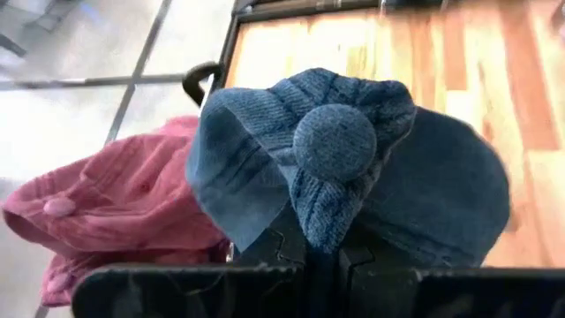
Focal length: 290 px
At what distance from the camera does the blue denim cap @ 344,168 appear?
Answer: Roughly 7.2 cm from the viewpoint.
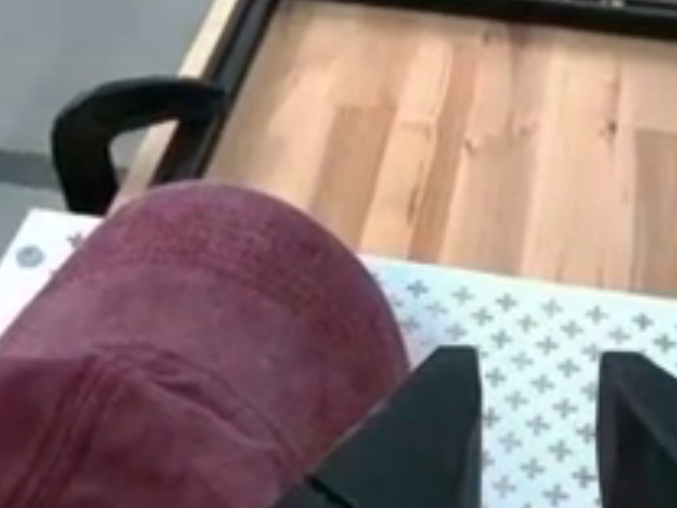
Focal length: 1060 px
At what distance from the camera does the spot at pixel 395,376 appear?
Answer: Roughly 34.0 cm from the viewpoint.
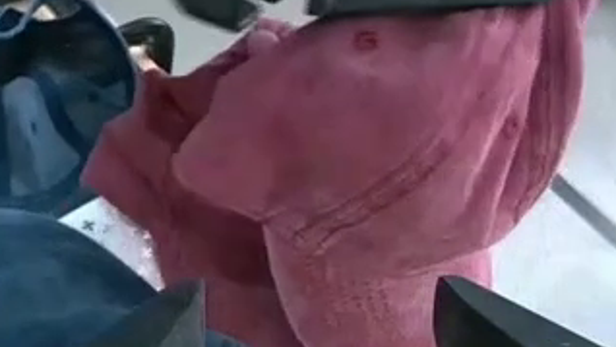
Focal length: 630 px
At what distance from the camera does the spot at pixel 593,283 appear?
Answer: Roughly 170.6 cm from the viewpoint.
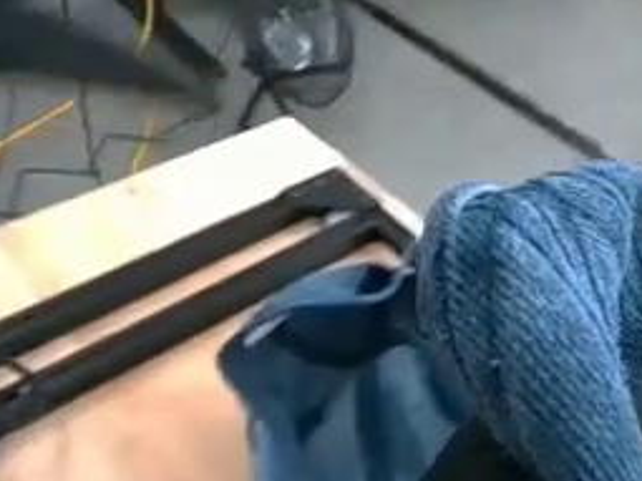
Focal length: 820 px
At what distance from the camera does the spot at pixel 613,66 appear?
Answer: Roughly 250.5 cm from the viewpoint.
